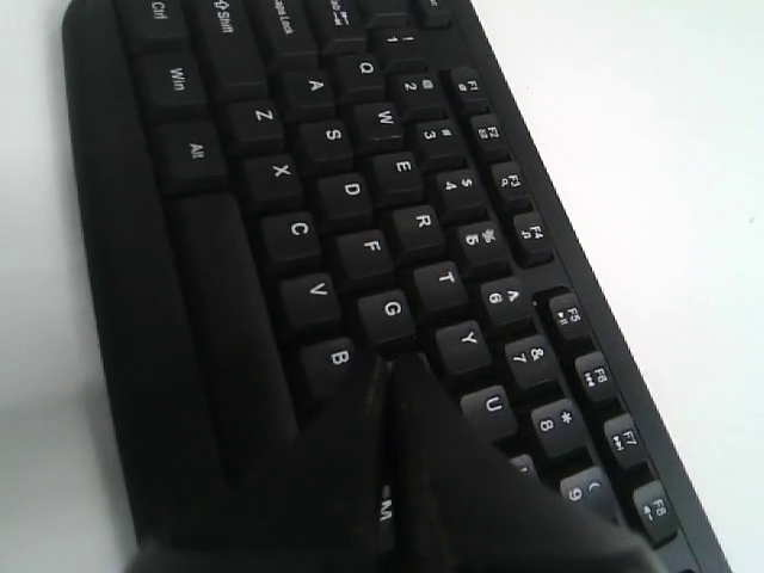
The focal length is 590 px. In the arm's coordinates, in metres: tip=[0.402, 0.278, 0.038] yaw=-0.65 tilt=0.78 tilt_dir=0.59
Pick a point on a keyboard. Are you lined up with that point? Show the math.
Keyboard: at (314, 184)
Spot straight below the gripper: (346, 441)
Offset right in the picture ~ -0.012 m
Offset up in the picture ~ 0.072 m
Picture right, in the arm's axes = (cos(yaw), sin(yaw)) = (cos(-0.65), sin(-0.65)) = (0.796, -0.605)
Picture up, in the arm's axes = (-sin(yaw), cos(yaw)) = (0.605, 0.796)
Move = offset right * picture right + offset up * picture up = -0.012 * (0.796, -0.605) + 0.072 * (0.605, 0.796) = (0.034, 0.065) m
Goal = tip + move = (0.402, 0.278) + (0.034, 0.065) = (0.436, 0.343) m
Length of the move = sqrt(0.034**2 + 0.065**2) = 0.073 m
Lined up (within 0.02 m)? 0.073 >= 0.02, so no
